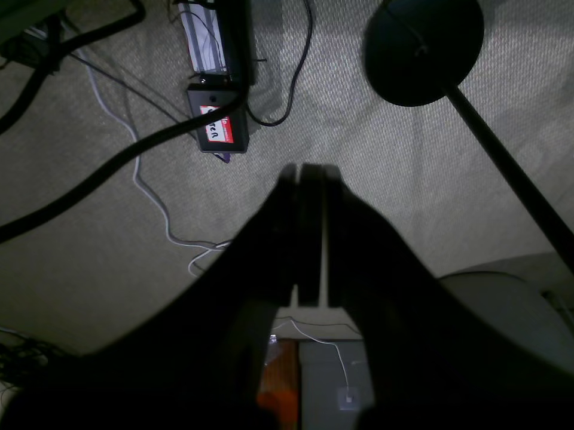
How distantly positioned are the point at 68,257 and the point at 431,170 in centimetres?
103.5

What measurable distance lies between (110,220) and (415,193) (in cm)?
79.4

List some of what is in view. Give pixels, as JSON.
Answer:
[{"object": "thick black cable", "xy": [86, 189]}]

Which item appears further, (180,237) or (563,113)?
(180,237)

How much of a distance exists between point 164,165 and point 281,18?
41.3cm

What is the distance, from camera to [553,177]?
2.321ft

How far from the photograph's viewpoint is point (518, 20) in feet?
1.640

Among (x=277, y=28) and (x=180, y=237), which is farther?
(x=180, y=237)

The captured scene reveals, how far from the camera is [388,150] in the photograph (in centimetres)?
73.2

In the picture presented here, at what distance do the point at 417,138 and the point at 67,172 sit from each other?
78.2 cm

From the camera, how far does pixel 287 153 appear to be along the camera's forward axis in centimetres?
75.0

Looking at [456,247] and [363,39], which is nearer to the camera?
[363,39]

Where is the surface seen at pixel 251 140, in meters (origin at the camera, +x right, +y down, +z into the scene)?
(-0.075, -0.163, 0.729)

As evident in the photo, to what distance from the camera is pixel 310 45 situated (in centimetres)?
58.7

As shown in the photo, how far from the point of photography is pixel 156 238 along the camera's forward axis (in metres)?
0.941

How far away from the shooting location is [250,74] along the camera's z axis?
22.93 inches

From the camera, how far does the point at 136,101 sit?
65.2 cm

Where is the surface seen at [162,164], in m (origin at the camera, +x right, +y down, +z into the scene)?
(-0.279, -0.115, 0.776)
